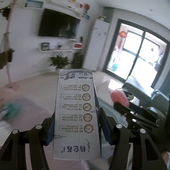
Is the milk carton at (76, 108)'s width under 0.03m? Yes or no?
No

What's the length of the vector from the glazed balcony door at (138, 53) to the milk carton at (76, 108)?
Approx. 2.921m

Which lies at the greater depth: the glazed balcony door at (138, 53) or the milk carton at (76, 108)?
The glazed balcony door

